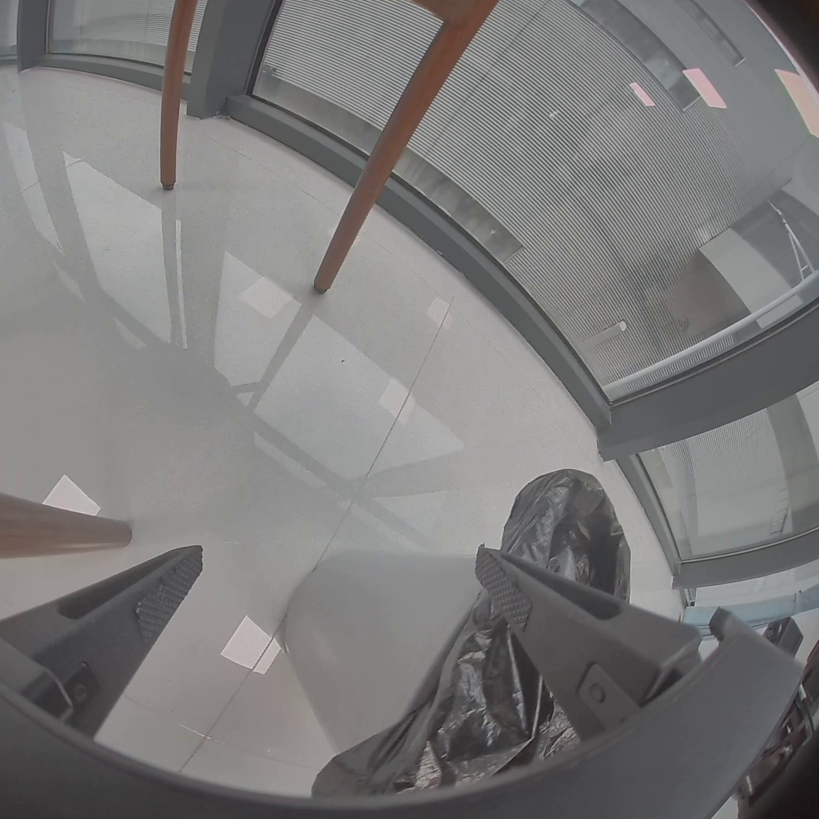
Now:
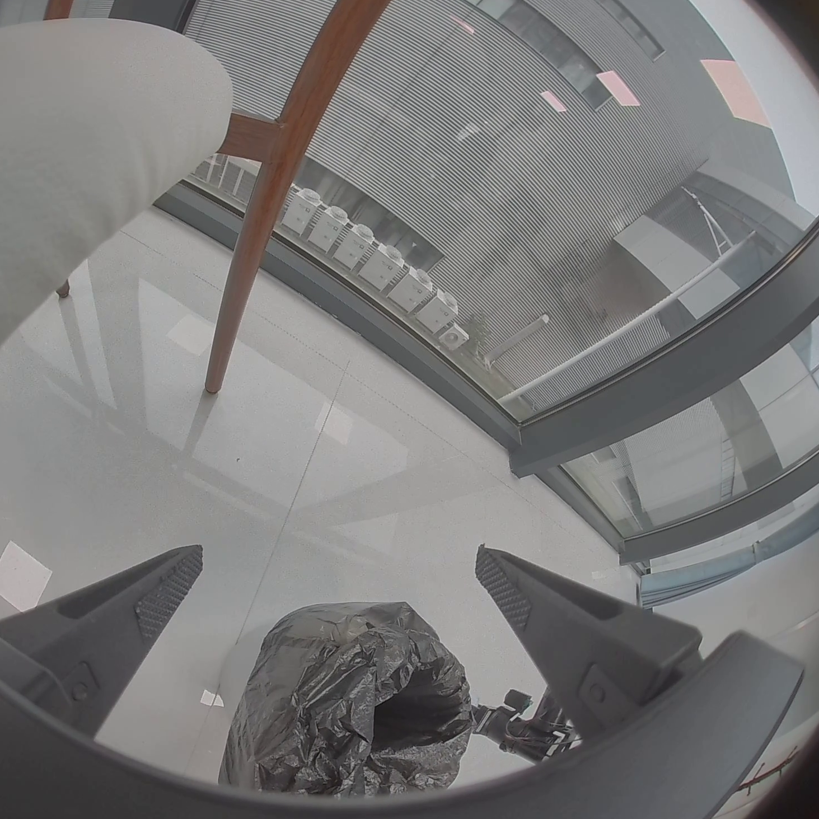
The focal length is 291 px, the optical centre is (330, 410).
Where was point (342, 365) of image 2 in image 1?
[450, 301]
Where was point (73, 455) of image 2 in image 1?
[170, 325]
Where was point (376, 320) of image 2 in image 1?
[484, 266]
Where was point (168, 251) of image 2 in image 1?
[280, 170]
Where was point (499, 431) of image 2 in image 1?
[592, 406]
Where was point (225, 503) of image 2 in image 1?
[331, 403]
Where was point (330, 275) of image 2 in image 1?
[443, 217]
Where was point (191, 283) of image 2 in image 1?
[305, 199]
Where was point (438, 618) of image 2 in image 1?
hidden
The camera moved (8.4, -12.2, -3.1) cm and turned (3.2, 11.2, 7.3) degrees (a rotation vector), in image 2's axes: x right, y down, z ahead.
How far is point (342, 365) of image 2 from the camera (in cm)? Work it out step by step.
Match in image 1: (450, 301)
Lens distortion: too large to triangulate
Depth ≈ 65.5 cm
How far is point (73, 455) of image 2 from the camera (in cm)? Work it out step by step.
Match in image 1: (170, 325)
Lens distortion: too large to triangulate
Depth ≈ 32.2 cm
